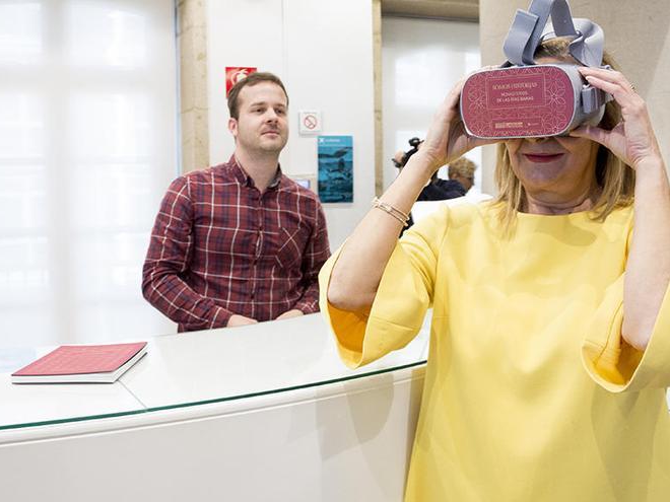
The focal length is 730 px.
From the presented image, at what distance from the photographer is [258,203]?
2.62 m

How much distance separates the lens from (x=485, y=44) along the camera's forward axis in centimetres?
343

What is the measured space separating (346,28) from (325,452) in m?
4.01

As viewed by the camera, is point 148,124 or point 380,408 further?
point 148,124

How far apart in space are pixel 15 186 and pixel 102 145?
59cm

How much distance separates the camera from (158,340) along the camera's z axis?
68.8 inches

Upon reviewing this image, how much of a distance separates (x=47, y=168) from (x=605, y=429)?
14.2ft

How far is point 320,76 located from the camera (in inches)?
189

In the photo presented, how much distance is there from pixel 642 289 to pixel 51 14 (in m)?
4.51

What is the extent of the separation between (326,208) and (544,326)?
3.87 m

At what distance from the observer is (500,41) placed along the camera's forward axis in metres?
3.31

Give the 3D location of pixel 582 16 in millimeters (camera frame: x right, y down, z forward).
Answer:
(895, -850, 2658)

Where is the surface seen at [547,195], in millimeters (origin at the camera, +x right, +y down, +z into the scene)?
(352, -93, 1216)

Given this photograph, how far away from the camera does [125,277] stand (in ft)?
16.1

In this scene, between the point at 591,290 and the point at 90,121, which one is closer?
the point at 591,290

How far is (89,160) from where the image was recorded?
189 inches

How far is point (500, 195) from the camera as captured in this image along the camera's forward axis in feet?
4.21

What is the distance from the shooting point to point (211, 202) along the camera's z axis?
255 cm

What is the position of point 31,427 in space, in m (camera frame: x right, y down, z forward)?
(-0.46, 0.27, 1.11)

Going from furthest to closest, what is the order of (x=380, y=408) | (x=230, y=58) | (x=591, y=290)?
(x=230, y=58) > (x=380, y=408) > (x=591, y=290)

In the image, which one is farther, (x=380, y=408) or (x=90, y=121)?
(x=90, y=121)

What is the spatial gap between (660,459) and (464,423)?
306 millimetres

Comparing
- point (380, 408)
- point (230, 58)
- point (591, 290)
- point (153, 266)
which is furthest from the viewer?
point (230, 58)
